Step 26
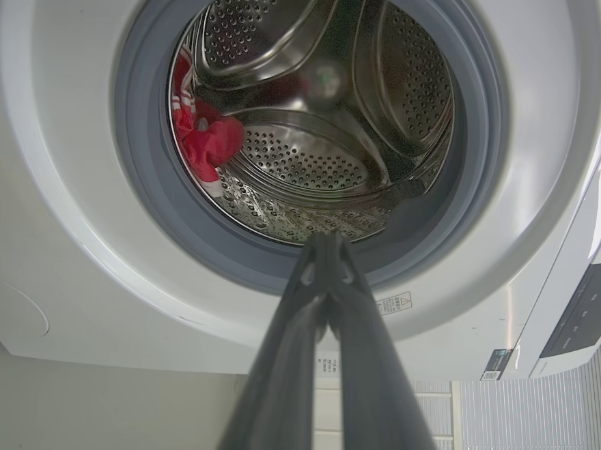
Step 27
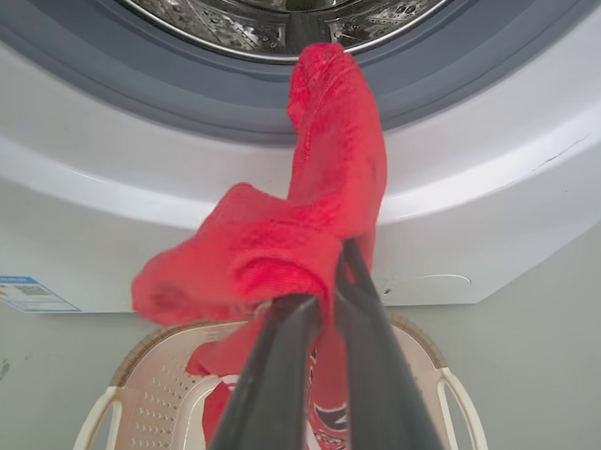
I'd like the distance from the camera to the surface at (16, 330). In this image, the depth of the surface at (16, 330) is roughly 44.9cm.
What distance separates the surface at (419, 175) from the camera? The z-distance from the camera to the surface at (419, 175) is 25.1cm.
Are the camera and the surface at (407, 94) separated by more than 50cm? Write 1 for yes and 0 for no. 0
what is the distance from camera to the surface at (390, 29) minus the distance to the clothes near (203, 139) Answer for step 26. The offset in depth of the surface at (390, 29) relative to the clothes near (203, 139) is 13.3cm.
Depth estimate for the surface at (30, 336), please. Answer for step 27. Along the camera's viewing axis, the surface at (30, 336) is 44.4cm out.
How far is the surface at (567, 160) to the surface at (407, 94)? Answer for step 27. The surface at (567, 160) and the surface at (407, 94) are 12.4cm apart.
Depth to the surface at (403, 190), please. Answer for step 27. The surface at (403, 190) appears at a camera distance of 26.4cm.
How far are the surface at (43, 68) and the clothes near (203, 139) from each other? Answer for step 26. The 3D distance between the surface at (43, 68) and the clothes near (203, 139) comes to 16.4cm.
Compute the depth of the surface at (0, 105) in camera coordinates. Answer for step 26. In camera coordinates, the surface at (0, 105) has a depth of 29.4cm.
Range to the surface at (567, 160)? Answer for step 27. The surface at (567, 160) has a depth from the camera of 21.3cm.
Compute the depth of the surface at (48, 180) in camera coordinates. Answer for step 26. The estimated depth of the surface at (48, 180) from the camera is 33.8cm.
